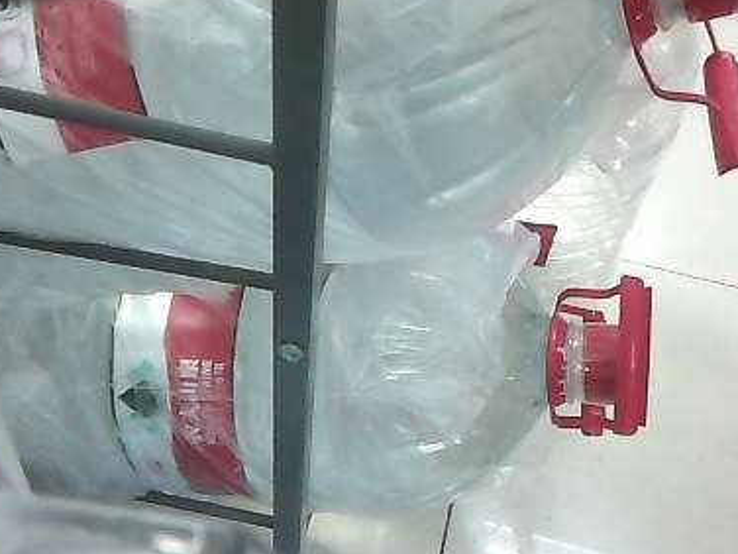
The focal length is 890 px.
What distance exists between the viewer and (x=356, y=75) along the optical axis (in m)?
0.385

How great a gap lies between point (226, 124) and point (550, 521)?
58.8cm

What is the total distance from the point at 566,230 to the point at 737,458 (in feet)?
0.959

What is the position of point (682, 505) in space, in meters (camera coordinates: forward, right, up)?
(0.870, 0.299, -0.218)

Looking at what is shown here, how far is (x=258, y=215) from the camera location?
1.458 feet

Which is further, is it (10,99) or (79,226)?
(79,226)

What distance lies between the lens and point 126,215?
467mm

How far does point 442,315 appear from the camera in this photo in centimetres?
62.4

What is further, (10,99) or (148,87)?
(148,87)

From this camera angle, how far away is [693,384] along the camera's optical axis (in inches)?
37.81

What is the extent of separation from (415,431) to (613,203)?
1.288ft

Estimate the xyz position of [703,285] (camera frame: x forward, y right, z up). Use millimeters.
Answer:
(1049, 391, -10)

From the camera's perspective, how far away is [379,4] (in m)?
0.375

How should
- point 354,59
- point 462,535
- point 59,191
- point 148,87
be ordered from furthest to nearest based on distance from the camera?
1. point 462,535
2. point 59,191
3. point 148,87
4. point 354,59

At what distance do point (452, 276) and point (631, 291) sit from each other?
0.123 meters

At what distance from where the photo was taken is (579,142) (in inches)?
17.43

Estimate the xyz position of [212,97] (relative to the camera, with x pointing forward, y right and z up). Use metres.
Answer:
(0.399, -0.071, 0.081)

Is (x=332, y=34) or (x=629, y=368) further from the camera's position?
(x=629, y=368)

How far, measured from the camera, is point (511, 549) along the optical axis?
0.829 meters

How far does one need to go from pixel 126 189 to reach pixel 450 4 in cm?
19.0

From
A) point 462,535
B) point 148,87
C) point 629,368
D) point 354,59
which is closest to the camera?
point 354,59

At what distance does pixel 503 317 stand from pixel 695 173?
64.3 cm

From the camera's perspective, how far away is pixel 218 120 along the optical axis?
401 millimetres
